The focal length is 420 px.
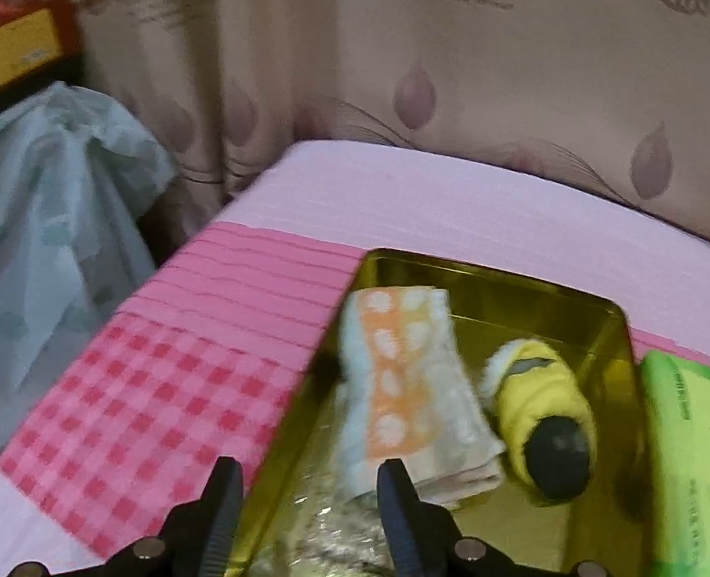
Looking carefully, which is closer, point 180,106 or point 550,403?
point 550,403

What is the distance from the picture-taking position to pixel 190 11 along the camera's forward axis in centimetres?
41.7

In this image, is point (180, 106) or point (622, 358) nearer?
point (622, 358)

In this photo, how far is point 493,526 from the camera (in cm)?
18.2

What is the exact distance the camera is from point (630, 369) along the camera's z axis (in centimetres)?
19.9

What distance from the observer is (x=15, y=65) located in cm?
43.6

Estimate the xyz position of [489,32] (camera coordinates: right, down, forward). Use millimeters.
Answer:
(151, -282, 378)

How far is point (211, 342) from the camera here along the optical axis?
278 millimetres

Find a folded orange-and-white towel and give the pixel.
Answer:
(407,390)

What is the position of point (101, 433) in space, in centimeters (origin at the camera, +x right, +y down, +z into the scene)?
(-16.1, 8.8, 21.8)

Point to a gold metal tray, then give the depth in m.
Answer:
(612,329), 0.232 m

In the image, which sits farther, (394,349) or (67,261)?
(67,261)

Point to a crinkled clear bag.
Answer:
(343, 532)

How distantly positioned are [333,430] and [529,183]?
37.7 cm

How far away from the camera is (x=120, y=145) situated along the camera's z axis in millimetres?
644

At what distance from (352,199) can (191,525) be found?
372mm

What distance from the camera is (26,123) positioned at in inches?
18.91

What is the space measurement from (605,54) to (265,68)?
1.261 ft

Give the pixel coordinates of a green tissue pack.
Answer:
(708, 479)

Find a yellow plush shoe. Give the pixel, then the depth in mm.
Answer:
(544, 421), 193 mm

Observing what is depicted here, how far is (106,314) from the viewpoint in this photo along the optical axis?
2.217ft

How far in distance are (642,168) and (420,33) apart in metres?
0.289
